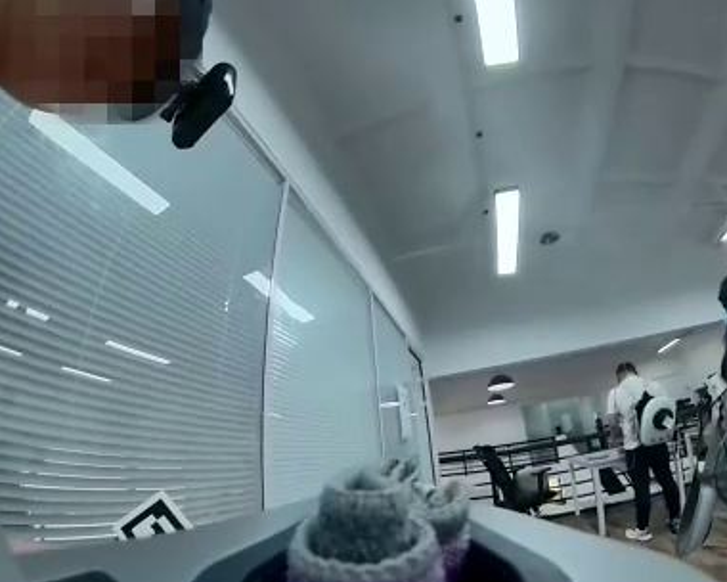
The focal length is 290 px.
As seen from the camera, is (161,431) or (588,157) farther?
(588,157)

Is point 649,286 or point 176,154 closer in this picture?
point 176,154

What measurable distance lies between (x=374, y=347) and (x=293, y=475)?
1270 millimetres

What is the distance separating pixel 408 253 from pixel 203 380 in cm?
338.4

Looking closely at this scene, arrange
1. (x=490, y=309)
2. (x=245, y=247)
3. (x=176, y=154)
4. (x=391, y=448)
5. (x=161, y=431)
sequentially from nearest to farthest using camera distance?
(x=161, y=431), (x=176, y=154), (x=245, y=247), (x=391, y=448), (x=490, y=309)

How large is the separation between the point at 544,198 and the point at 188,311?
3.72 meters

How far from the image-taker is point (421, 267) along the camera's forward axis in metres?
4.07

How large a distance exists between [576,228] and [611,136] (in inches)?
54.05

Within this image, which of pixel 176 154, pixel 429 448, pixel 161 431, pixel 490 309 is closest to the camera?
pixel 161 431

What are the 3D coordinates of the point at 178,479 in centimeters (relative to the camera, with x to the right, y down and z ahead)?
(-45.2, 41.7, 53.1)

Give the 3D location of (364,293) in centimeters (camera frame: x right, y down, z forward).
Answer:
(0.6, 1.9, 217.7)

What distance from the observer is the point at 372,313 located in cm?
222.2

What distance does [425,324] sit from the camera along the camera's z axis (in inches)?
167.86

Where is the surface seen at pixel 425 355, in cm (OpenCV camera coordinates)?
(90.1, 91.5, 404.4)

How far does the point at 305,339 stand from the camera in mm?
1234

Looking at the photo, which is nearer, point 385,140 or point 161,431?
point 161,431

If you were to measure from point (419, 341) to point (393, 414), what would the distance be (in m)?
2.00

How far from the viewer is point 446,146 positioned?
2.67m

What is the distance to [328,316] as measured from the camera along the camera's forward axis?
1503 mm

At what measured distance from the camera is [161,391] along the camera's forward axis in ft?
1.93

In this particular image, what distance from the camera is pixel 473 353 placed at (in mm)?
3805

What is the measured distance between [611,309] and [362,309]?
377.2 cm

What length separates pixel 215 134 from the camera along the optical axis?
1.02 meters
